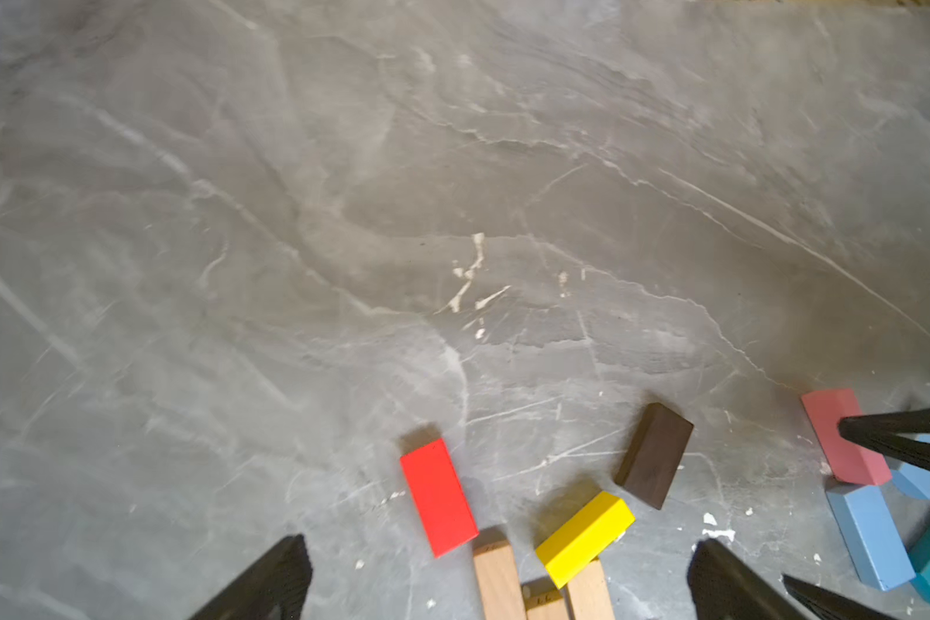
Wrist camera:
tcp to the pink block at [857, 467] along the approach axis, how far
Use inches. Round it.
5 inches.

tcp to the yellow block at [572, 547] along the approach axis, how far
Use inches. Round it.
4 inches.

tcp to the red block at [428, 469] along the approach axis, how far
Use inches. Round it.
5 inches.

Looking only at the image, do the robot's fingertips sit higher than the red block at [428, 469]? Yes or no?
No.

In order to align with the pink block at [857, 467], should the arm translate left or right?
Right.

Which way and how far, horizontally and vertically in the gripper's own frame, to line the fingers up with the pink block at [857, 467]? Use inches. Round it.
Right 10 inches, down 4 inches.

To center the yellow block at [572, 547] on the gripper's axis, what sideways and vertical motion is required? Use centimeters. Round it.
Right 5 centimeters, down 12 centimeters.

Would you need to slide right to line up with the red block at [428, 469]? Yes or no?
No.

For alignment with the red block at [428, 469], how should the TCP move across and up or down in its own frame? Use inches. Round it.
Left 2 inches, down 4 inches.

